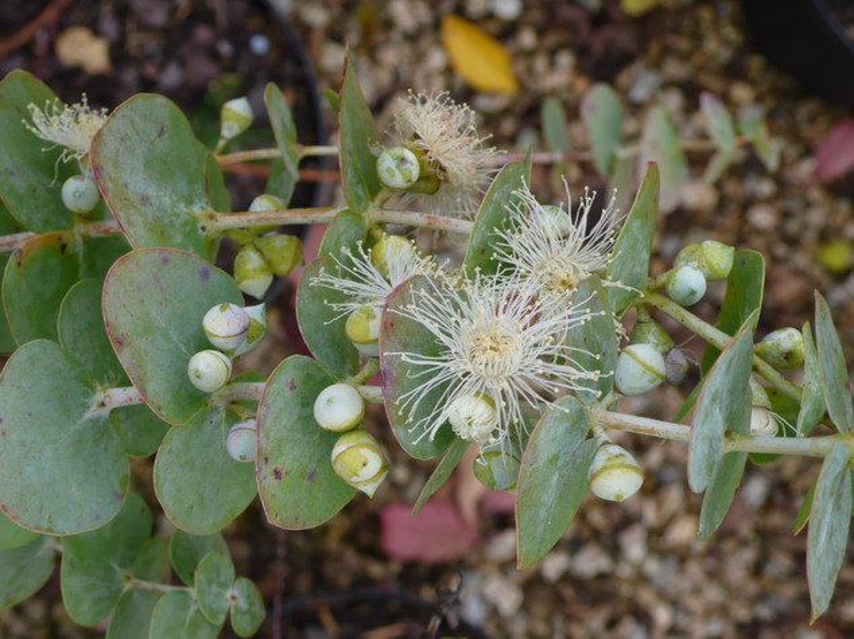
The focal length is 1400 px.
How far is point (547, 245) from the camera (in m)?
0.236
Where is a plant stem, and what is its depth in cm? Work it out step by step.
Location: (732, 439)
Edges: (594, 420), (829, 449)
Apparent size = √((829 - 594)² + (449 - 420)²) = 237 px
Real size ≈ 3.6 cm
Distance from the camera = focal length · real size / apparent size = 1400 · 3.6 / 237 = 21.3 cm
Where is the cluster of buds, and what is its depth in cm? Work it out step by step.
Location: (353, 437)
Edges: (330, 386), (372, 495)
Apparent size = √((372 - 330)² + (495 - 386)²) = 117 px
Real size ≈ 1.8 cm
Distance from the camera = focal length · real size / apparent size = 1400 · 1.8 / 117 = 21.5 cm
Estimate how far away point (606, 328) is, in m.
0.216
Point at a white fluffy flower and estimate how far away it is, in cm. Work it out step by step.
Location: (492, 354)
Edges: (387, 354), (581, 349)
Apparent size = √((581 - 387)² + (354 - 349)²) = 194 px
Real size ≈ 3.2 cm
Distance from the camera = focal length · real size / apparent size = 1400 · 3.2 / 194 = 23.1 cm
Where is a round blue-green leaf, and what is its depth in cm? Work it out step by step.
Location: (408, 374)
Edges: (398, 287), (420, 458)
Apparent size = √((420 - 398)² + (458 - 287)²) = 172 px
Real size ≈ 2.7 cm
Distance from the camera = focal length · real size / apparent size = 1400 · 2.7 / 172 = 22.0 cm
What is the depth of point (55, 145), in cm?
26.2
